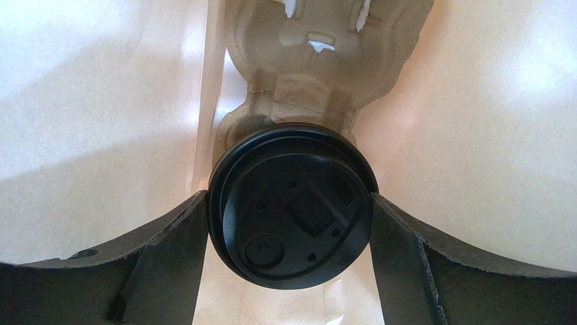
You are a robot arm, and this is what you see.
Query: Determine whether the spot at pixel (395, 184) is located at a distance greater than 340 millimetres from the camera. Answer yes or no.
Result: no
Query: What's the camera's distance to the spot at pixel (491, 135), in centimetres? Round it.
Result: 20
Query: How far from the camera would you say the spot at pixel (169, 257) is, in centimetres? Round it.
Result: 10
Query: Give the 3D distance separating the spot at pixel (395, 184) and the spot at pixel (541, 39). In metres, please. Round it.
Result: 0.13
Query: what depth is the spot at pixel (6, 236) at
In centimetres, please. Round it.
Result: 20
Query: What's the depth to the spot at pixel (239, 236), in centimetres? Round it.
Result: 13
